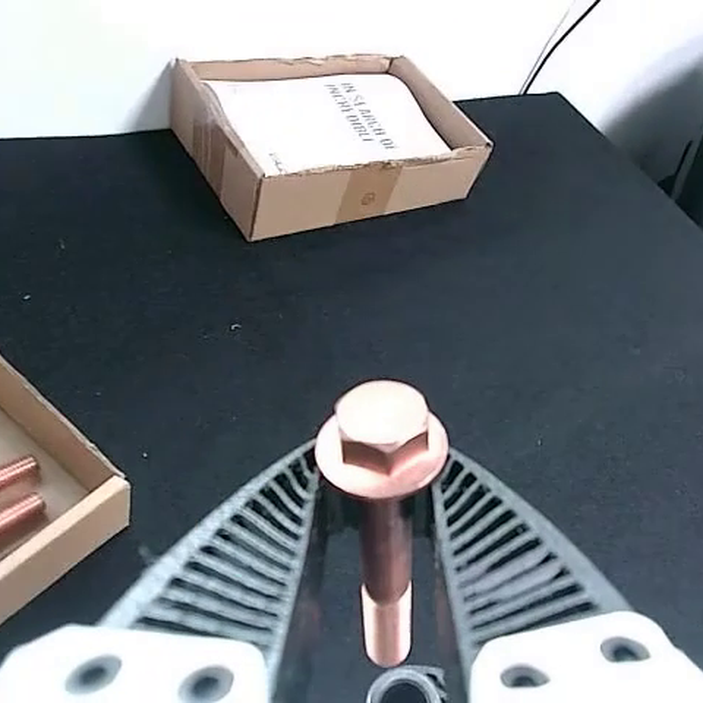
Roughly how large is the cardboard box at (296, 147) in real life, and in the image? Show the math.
Real size ≈ 21.2 cm
Endpoints: (187, 151), (489, 141)
Size in the image = sqrt((489 - 187)^2 + (151 - 141)^2) = 302 px
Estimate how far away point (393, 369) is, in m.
0.388
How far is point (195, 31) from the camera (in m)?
0.411
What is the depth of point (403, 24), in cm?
53.0
